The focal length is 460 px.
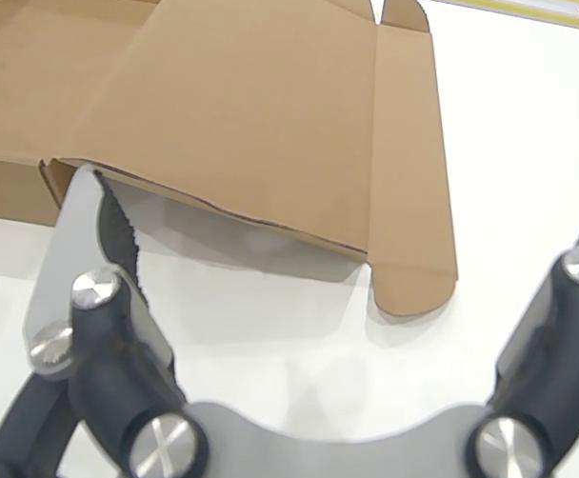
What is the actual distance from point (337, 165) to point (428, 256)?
95 millimetres

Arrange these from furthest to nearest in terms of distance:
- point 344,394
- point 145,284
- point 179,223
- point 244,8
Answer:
point 244,8 > point 179,223 > point 145,284 > point 344,394

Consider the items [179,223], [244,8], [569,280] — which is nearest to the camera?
[569,280]

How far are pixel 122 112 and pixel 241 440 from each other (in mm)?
270

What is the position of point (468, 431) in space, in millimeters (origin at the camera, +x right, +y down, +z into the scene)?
(24, 26, 64)

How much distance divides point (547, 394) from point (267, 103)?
1.023 ft

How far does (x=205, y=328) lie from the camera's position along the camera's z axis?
29.2 cm

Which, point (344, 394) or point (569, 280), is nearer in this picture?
point (569, 280)

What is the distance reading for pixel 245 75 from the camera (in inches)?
13.82

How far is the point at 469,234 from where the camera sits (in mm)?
337

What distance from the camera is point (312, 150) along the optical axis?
13.42 inches

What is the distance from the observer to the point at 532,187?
36.5 cm

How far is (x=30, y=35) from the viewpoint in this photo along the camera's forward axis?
423 millimetres

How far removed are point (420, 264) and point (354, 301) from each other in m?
0.053

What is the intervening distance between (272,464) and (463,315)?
0.266 m

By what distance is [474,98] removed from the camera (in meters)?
0.420

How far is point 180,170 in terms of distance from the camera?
287 mm

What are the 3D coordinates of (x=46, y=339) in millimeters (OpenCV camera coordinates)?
(-43, 17, 90)

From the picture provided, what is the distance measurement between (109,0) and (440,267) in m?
0.427

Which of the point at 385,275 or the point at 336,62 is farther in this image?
the point at 336,62

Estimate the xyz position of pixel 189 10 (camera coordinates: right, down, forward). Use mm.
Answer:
(-85, -189, 365)

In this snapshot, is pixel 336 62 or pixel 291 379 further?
pixel 336 62

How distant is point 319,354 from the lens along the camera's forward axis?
0.287 metres
